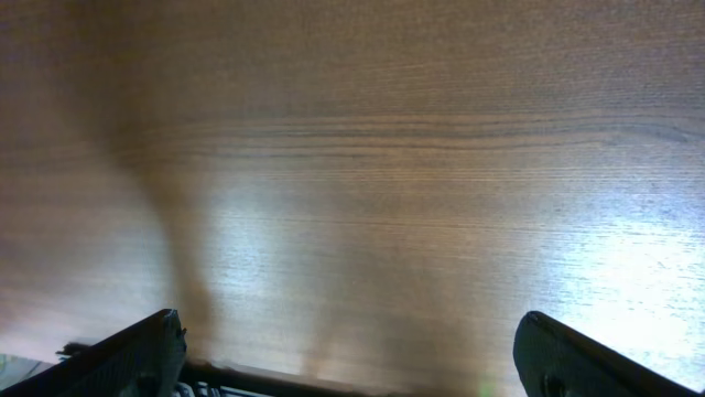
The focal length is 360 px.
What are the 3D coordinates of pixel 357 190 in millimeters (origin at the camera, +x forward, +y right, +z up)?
(342, 8, 7)

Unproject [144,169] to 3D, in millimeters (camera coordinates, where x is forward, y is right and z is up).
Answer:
(412, -237, 32)

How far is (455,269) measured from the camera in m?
0.344

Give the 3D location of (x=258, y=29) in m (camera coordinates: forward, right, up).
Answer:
(0.312, -0.080, 0.147)

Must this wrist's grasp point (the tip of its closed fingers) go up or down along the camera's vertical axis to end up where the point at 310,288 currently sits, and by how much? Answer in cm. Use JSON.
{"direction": "down", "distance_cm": 6.9}

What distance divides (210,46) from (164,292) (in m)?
0.337

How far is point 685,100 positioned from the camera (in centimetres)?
24.4

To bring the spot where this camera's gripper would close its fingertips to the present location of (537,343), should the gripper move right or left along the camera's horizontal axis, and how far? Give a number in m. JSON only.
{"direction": "right", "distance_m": 0.045}

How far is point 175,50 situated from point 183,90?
38mm

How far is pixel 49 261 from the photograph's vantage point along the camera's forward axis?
541 millimetres

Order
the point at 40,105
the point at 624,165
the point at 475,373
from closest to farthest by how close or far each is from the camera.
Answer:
1. the point at 624,165
2. the point at 475,373
3. the point at 40,105

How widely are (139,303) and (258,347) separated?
7.58 inches

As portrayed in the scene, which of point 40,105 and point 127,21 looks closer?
point 127,21

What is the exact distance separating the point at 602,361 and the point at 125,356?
0.092 m

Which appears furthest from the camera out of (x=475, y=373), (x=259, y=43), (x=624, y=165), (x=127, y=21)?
(x=475, y=373)

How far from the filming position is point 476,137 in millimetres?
293

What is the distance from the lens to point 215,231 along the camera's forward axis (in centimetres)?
41.6

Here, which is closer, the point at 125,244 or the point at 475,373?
the point at 475,373

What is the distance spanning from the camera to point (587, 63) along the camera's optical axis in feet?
0.826

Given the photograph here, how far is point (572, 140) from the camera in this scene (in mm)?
273

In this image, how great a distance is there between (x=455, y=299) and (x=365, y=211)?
12.7cm

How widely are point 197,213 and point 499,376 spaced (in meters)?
0.379

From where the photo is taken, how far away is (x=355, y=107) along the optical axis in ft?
1.026

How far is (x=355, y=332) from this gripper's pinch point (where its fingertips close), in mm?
341

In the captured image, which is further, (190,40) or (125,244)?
(125,244)

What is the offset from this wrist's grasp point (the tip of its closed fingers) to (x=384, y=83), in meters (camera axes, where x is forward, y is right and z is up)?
(0.203, 0.030, 0.130)

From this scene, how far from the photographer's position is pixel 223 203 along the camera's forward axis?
0.396m
